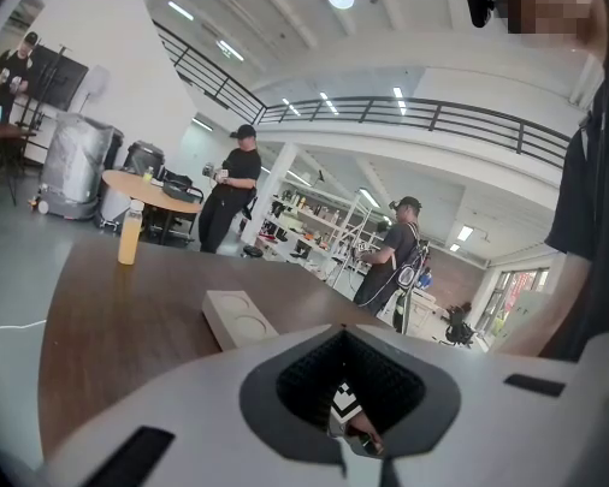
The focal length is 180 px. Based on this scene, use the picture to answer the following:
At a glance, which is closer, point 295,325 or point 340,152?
point 295,325

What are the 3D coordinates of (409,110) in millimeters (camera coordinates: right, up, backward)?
(1643, 2214, -2216)

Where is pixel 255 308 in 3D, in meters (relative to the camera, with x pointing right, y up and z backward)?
(-0.141, -0.184, -0.509)

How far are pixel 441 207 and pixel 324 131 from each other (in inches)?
116.41

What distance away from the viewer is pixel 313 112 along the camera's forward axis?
11.166 feet

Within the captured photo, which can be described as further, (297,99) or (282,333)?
(297,99)

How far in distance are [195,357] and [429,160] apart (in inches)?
103.80

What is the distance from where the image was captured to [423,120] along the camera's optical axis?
206.3 cm

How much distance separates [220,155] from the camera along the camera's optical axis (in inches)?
206.99

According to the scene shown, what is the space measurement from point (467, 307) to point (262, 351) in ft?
22.490

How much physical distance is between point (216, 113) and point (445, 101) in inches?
203.30

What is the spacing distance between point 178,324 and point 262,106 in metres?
6.159

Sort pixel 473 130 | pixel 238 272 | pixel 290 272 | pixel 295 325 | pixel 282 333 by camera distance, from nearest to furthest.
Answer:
pixel 282 333, pixel 295 325, pixel 238 272, pixel 290 272, pixel 473 130

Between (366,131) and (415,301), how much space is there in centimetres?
462.5

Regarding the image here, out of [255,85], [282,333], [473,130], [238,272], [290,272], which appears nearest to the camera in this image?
[282,333]

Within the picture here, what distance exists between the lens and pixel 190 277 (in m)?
0.600

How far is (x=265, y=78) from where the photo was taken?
4783 millimetres

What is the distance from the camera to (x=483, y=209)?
2.263 m

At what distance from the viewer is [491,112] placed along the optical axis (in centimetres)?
139.2

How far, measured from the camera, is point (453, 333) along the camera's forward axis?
2649 millimetres

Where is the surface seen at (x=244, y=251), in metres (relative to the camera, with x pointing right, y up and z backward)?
(-0.959, -0.138, -2.938)

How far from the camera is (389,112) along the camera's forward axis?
7.994ft

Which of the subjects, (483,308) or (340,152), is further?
(483,308)
